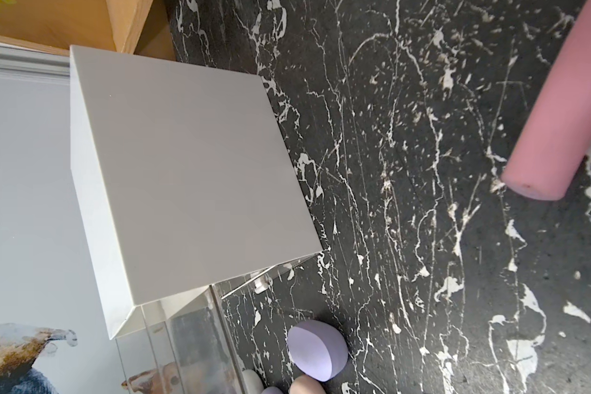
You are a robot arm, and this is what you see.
For the lilac case seen at (315,343), the width is 5.4 centimeters.
